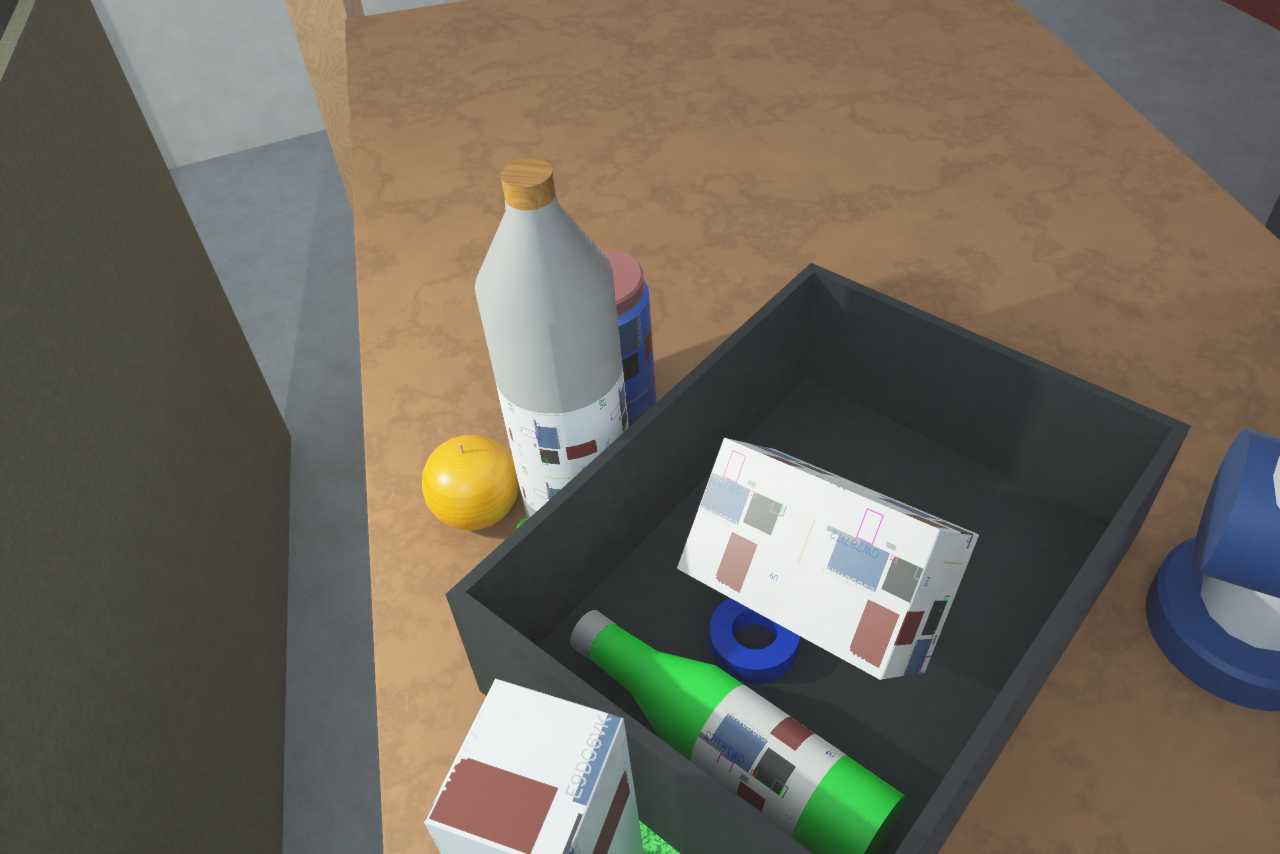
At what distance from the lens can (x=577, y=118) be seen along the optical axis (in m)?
1.225

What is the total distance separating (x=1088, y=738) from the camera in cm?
66.0

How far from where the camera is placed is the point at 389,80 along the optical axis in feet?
4.324

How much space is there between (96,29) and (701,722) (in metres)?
1.290

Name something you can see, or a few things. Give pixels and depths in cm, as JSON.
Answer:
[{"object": "bottle", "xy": [748, 744], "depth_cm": 60.6}]

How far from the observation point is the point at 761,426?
86.0cm

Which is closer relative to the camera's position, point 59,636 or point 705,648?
point 705,648

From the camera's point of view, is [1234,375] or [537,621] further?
[1234,375]

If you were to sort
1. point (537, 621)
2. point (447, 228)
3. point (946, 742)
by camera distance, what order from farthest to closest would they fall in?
point (447, 228) → point (537, 621) → point (946, 742)

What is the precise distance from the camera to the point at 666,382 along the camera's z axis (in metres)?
0.908

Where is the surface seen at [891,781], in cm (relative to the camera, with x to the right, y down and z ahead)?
(15.9, 22.5, 64.5)

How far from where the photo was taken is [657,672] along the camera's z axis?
651 millimetres

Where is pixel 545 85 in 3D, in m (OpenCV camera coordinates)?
(-0.119, -0.431, 1.285)

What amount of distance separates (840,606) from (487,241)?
1.994 feet

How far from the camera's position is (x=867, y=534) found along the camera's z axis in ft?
2.030

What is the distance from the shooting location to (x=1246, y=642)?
0.661 meters

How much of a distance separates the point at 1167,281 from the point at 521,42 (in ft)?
2.824

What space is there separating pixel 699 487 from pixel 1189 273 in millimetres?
532
